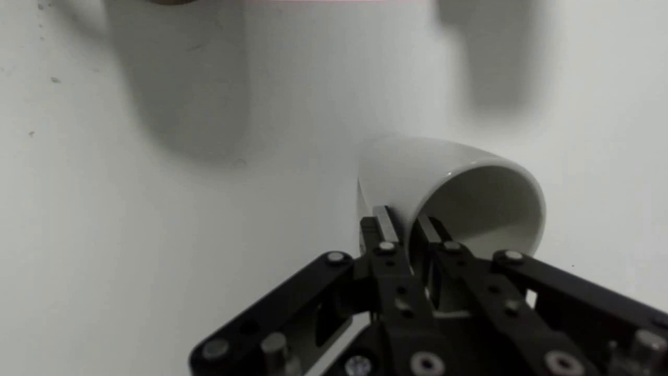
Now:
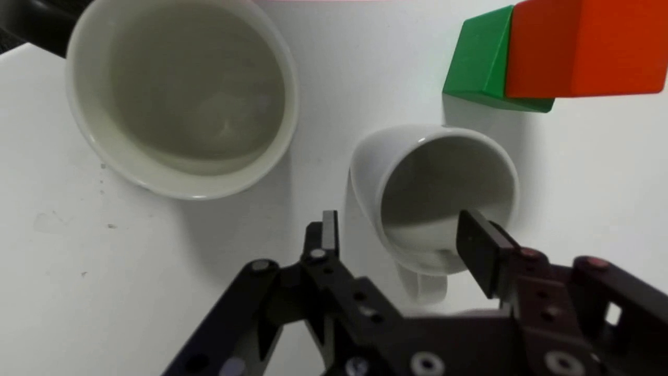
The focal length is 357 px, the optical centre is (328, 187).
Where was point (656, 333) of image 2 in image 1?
on the gripper
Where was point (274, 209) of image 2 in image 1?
[230, 72]
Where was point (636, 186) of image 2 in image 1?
out of view
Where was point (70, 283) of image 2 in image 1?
[17, 143]
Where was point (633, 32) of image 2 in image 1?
out of view
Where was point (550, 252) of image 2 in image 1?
[558, 150]
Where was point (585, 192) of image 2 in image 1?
[606, 75]
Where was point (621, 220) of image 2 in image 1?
[651, 115]
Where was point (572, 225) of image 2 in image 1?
[587, 118]
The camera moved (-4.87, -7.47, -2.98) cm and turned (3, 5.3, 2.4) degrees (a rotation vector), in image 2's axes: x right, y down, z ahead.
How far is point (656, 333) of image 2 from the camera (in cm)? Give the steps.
Same point in image 1: it moves with the camera, so can't triangulate
Depth by eye ≈ 9.2 cm
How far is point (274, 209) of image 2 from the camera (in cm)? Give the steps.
Same point in image 1: (230, 72)
Lens distortion: small
Without the rotation = (230, 72) rotated by (-3, -5.3, -2.4) degrees = (191, 94)
Parallax in y = 94 - 209 = -115 px
Pixels from centre = 94 - 187 = -93 px
Depth = (focal length * move down - pixels from centre * move ahead) / parallax = (357 * (-7.47) - (-93) * (-2.98)) / (-115) = (-2666.79 - 277.14) / (-115) = -2943.93 / (-115) = 25.6 cm
